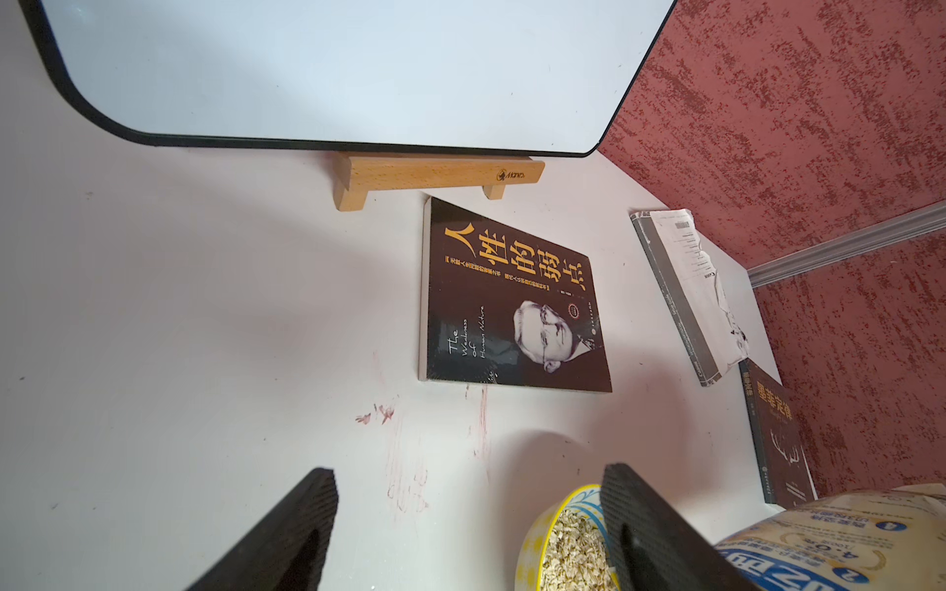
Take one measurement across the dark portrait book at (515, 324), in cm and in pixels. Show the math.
Physical size: about 14.4 cm
Opposite edges: (512, 384), (522, 232)
Size in the image = sqrt((522 - 512)^2 + (384 - 232)^2) = 152 px
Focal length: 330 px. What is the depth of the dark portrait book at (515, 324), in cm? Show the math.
Depth = focal length * physical size / size in the image = 330 * 14.4 / 152 = 31.3 cm
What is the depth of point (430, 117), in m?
0.231
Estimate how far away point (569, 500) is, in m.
0.218
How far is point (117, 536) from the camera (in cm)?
14.3
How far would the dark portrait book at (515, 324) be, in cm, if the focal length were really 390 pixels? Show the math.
Depth = focal length * physical size / size in the image = 390 * 14.4 / 152 = 36.9 cm
